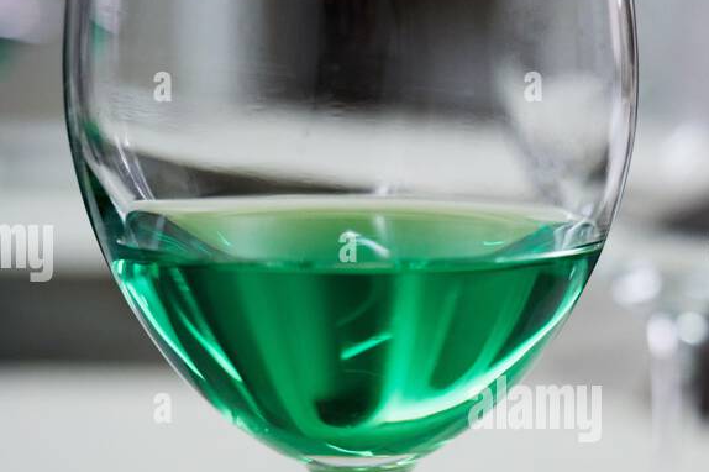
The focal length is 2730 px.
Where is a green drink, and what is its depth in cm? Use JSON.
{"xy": [351, 311], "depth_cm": 41.4}
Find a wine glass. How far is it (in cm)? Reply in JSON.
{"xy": [355, 250], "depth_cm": 41.2}
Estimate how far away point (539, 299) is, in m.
0.429
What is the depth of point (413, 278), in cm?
41.3
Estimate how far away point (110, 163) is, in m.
0.413
